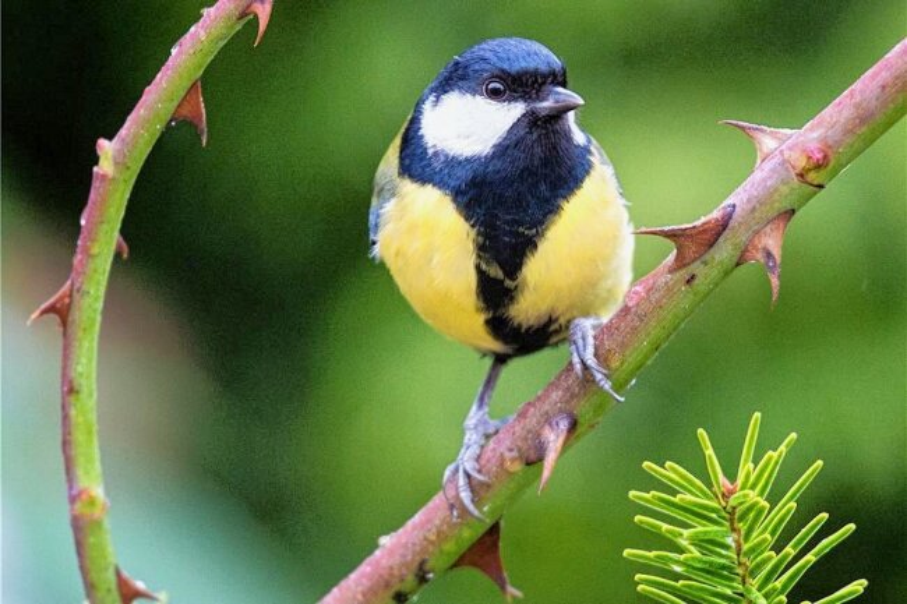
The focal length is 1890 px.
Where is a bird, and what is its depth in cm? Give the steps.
Position in the image: (503, 222)
Endpoints: (482, 515), (490, 42)
Size in the image = √((490 − 482)² + (515 − 42)²) = 473 px
True size ≈ 10.0 cm
Depth = focal length × true size / size in the image = 1890 × 10.0 / 473 = 40.0 cm
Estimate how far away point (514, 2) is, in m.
0.535
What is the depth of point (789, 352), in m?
0.497
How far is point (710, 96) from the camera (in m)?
0.523
